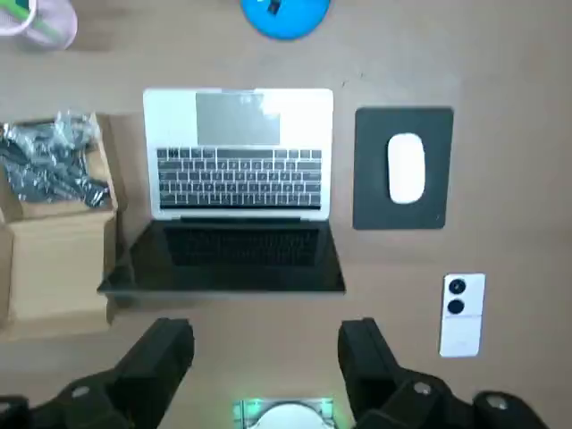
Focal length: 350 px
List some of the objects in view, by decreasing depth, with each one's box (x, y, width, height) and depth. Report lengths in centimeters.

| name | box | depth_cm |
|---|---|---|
| white smartphone | [440, 273, 45, 85] | 63.9 |
| black mouse pad | [353, 107, 100, 123] | 59.9 |
| silver laptop | [144, 88, 189, 133] | 57.3 |
| white computer mouse | [387, 133, 38, 71] | 55.9 |
| cardboard box | [0, 114, 126, 225] | 54.9 |
| gray plastic bag | [0, 113, 109, 94] | 53.6 |

